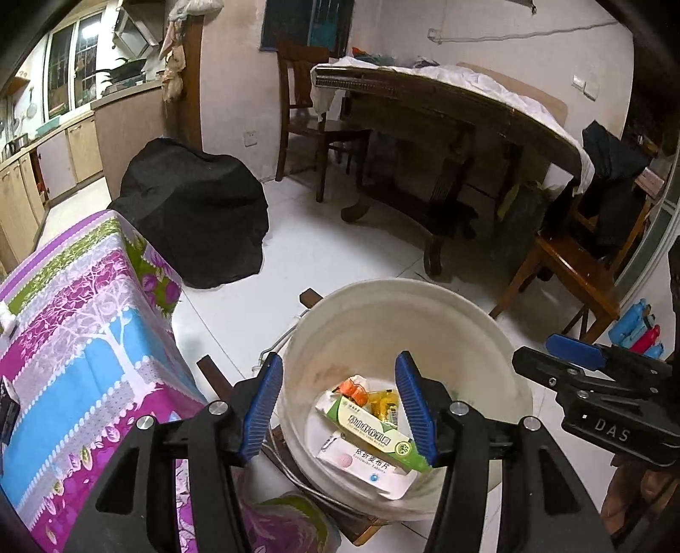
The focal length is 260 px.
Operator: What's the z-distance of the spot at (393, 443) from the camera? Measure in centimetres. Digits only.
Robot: 29.6
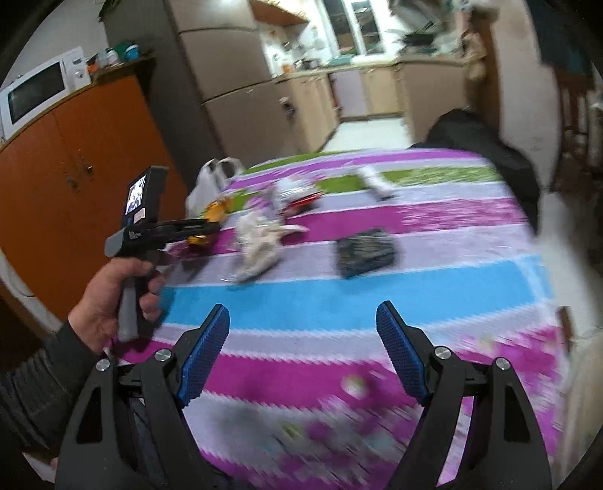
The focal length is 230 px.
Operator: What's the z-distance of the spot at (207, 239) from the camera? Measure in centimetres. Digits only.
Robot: 35.7
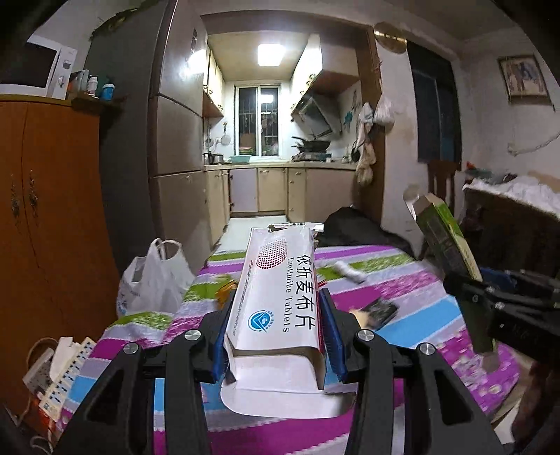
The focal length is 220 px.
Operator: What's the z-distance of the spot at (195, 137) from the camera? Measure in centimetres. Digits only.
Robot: 106.9
